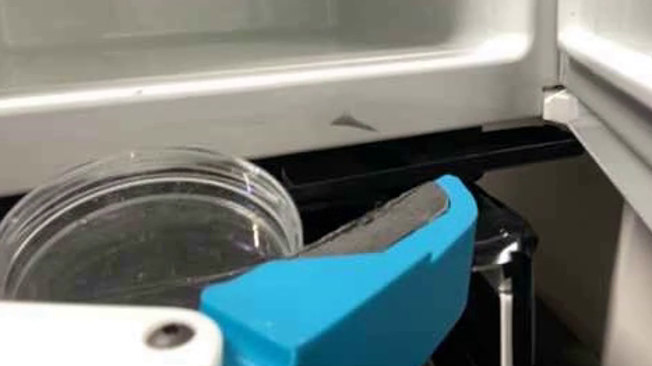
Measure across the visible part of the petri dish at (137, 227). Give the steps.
True size ≈ 9.5 cm
Opposite edges: (4, 220), (301, 231)
Size in the image = √((301 − 4)² + (231 − 220)²) = 297 px
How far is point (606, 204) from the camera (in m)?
0.358
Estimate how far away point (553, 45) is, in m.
0.318
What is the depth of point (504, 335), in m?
0.288
